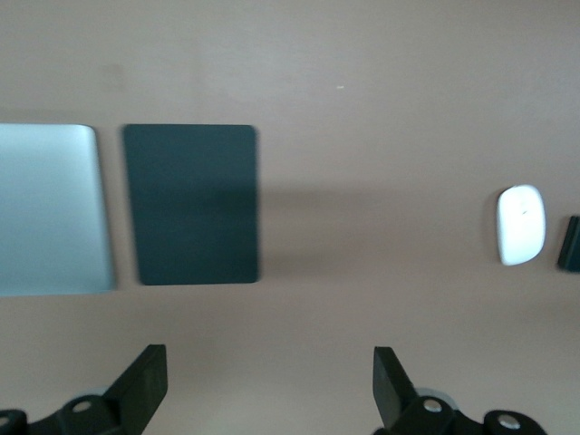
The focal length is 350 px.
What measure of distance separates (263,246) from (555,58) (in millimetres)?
440

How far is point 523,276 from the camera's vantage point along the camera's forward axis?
0.517 meters

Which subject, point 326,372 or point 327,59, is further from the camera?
point 326,372

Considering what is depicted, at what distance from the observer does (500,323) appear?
535 mm

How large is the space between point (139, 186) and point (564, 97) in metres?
0.555

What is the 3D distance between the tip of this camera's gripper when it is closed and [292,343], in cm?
36.4

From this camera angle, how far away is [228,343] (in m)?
0.500

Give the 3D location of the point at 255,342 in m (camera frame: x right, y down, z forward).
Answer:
(-0.054, 0.173, 0.504)

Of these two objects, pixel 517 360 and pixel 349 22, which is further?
pixel 517 360

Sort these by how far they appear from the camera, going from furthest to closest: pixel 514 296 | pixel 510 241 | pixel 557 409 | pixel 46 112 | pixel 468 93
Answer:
1. pixel 557 409
2. pixel 514 296
3. pixel 510 241
4. pixel 468 93
5. pixel 46 112

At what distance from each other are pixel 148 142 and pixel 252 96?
0.137 m

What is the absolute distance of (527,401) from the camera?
579 mm

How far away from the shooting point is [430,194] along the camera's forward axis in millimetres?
471

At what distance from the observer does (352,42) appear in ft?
1.352

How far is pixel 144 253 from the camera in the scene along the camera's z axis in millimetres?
455

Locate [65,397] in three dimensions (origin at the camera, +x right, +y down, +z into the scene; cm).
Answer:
(-32.5, 25.2, 49.9)

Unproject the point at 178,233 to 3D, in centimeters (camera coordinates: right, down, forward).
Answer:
(-14.7, 1.5, 45.2)

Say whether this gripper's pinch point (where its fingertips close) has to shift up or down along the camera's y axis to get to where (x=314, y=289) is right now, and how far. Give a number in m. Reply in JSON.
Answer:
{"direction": "down", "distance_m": 0.033}

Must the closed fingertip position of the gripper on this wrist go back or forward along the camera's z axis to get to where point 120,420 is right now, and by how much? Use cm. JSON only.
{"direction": "back", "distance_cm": 5.1}

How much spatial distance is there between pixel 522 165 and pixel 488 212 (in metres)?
0.075

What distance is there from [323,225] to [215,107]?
20.0cm

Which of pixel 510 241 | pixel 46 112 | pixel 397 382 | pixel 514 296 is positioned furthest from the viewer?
pixel 514 296

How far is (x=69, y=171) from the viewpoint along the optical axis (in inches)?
16.22

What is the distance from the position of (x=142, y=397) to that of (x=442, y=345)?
0.513 meters

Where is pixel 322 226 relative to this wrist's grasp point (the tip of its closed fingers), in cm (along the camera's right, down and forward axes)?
(4.9, -5.6, 30.4)

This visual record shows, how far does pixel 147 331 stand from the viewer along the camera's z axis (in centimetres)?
48.4

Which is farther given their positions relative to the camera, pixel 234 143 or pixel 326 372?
pixel 326 372
